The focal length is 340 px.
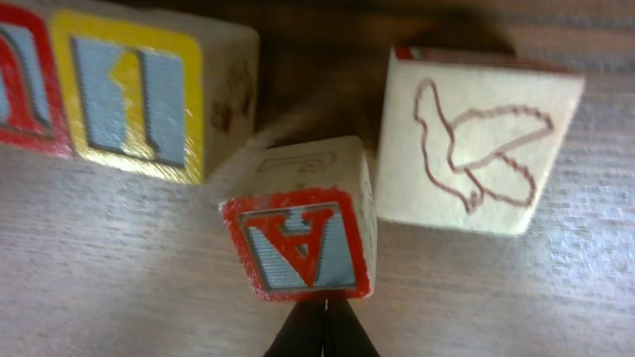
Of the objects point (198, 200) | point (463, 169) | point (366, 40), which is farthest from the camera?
point (198, 200)

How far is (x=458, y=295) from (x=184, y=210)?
96mm

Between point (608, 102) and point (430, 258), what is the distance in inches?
2.42

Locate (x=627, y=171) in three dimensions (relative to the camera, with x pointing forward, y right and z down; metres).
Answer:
(0.085, 0.079, -0.002)

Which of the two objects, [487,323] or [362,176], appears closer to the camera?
[362,176]

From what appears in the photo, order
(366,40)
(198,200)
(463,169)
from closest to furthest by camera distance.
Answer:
(463,169)
(366,40)
(198,200)

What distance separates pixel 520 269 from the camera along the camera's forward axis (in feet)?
0.338

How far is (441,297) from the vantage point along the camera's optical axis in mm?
113

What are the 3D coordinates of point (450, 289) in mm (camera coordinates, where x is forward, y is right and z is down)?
(111, 44, 36)

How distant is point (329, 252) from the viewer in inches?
2.97

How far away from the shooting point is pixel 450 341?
0.396ft

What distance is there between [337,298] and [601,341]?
0.096 meters

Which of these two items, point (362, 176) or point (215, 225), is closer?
point (362, 176)

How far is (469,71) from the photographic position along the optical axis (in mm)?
54

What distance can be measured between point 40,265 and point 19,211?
1.04 inches

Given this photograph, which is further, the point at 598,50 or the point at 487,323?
the point at 487,323

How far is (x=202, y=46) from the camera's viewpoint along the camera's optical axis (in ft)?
0.200

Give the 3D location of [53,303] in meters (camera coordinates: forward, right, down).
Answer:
(0.153, -0.119, 0.056)

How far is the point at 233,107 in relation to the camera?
0.262 feet

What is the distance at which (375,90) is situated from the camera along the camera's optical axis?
0.088 metres

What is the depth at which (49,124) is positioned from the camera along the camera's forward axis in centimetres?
7.3

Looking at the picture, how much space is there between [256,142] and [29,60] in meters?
0.053

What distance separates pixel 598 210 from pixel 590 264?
1.8 centimetres
